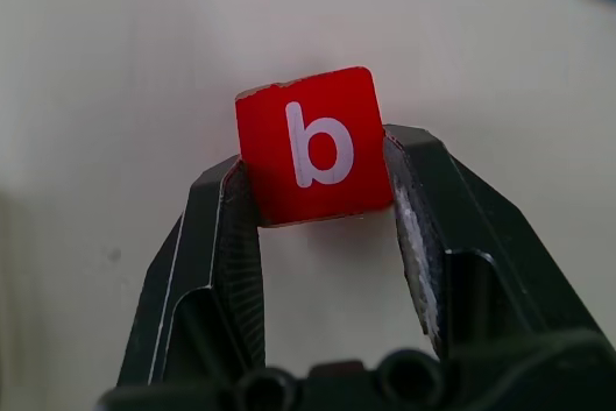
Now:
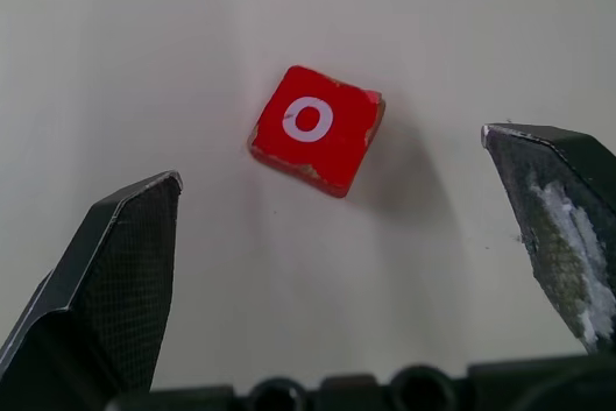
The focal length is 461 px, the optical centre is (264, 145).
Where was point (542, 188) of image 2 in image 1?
on the gripper
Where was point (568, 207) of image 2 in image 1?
on the gripper
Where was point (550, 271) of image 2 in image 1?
on the gripper
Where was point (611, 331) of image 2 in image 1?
on the gripper
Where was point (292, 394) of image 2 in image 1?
on the gripper
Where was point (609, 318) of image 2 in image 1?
on the gripper
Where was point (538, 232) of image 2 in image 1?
on the gripper
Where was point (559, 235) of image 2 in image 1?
on the gripper
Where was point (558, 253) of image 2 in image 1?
on the gripper
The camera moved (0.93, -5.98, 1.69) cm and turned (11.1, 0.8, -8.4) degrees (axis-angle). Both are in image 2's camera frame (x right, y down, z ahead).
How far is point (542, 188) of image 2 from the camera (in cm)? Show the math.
Match in image 1: it moves with the camera, so can't triangulate
Estimated depth ~ 7.8 cm
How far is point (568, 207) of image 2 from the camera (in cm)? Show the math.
Match in image 1: it moves with the camera, so can't triangulate
Estimated depth ~ 7.1 cm
